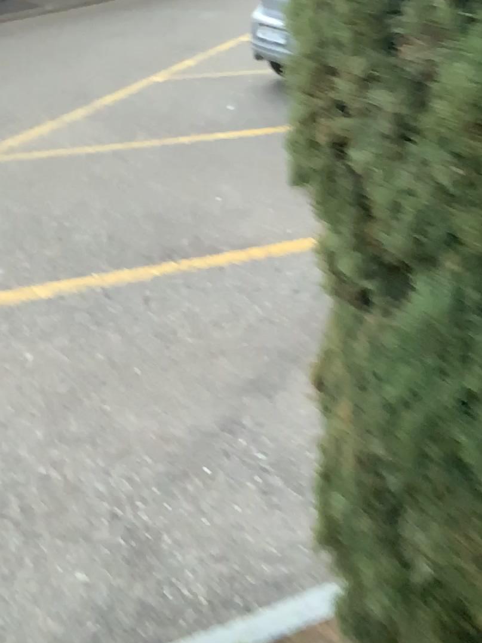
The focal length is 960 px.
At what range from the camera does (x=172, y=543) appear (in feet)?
8.10

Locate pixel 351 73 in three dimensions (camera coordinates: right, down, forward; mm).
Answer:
(128, -289, 1094)

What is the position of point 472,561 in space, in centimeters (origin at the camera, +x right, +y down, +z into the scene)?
(28, 29, 119)

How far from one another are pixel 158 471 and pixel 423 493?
162 centimetres

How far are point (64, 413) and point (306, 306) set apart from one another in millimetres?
1256

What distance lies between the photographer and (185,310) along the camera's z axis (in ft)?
12.6

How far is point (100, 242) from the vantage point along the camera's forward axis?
452cm

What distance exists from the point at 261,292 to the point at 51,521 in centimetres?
174

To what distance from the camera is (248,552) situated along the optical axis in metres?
2.45

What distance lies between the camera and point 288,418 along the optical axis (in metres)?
3.07

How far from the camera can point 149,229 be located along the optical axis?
4700 mm

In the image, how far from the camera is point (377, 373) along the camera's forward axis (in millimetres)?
1238

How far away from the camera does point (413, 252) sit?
116cm

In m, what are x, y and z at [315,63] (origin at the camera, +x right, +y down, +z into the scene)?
(0.09, -0.33, 1.20)

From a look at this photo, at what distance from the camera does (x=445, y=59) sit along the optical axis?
3.00ft
